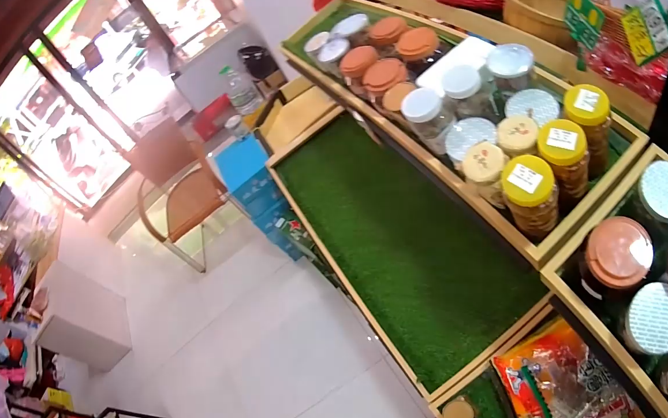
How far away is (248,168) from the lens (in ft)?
5.31

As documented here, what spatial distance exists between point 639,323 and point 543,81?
50.7 cm

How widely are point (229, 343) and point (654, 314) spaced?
78.24 inches

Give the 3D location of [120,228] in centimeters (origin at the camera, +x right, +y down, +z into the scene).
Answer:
(-200.4, 11.0, 288.9)

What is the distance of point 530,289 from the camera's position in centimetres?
80.2

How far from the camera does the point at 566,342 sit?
2.060ft

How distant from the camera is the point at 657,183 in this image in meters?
0.36

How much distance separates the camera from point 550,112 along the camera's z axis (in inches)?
19.94

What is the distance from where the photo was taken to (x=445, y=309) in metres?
0.91

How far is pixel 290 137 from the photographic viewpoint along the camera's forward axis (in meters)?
1.74

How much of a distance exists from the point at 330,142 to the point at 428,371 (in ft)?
3.26

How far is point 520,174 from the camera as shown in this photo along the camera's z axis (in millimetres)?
421

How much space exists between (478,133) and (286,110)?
4.973 ft

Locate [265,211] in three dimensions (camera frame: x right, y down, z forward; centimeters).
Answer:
(-33.6, 0.8, 172.0)

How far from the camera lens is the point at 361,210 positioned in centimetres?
121.6

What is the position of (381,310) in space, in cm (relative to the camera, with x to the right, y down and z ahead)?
(13.8, 29.9, 101.7)
